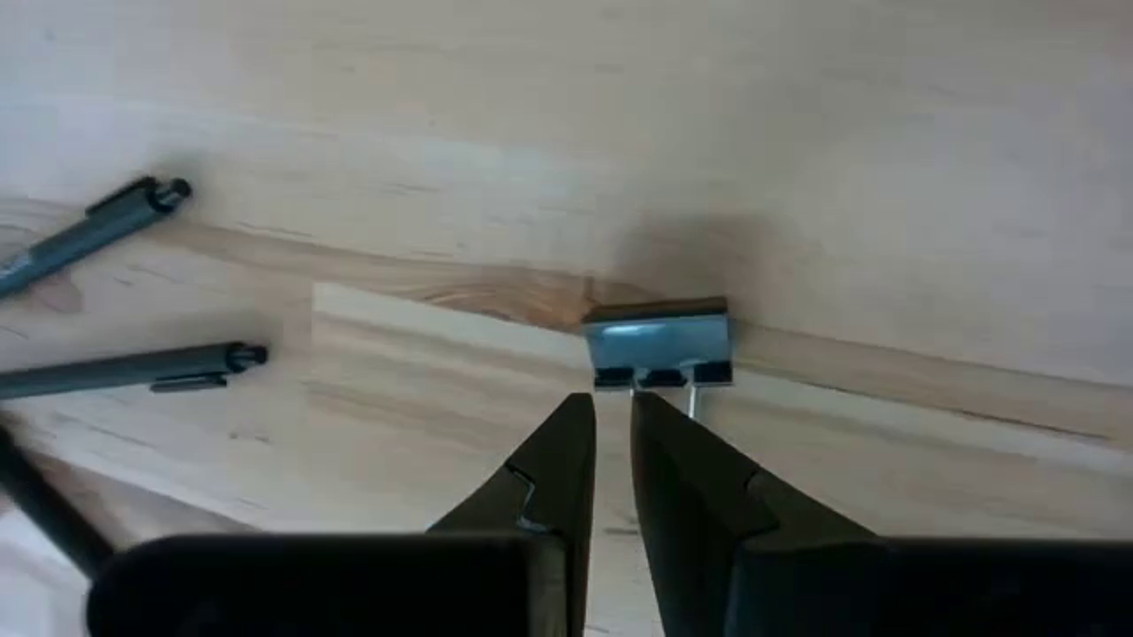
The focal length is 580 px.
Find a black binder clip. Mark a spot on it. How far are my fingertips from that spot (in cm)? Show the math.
Where the fingertips would meet: at (623, 423), depth ≈ 11.0 cm
Black binder clip: at (659, 345), depth ≈ 13.2 cm
Forward = object depth - fingertip depth = 13.2 - 11.0 = 2.2 cm
Right of the fingertips ≈ 1.0 cm
Down from the fingertips ≈ -1.4 cm
Distance = √(forward² + right² + down²) = √(2.2² + 1.0² + (-1.4)²) = 2.8 cm
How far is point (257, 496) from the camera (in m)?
0.191
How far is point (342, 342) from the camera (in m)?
0.171
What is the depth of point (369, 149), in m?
0.158
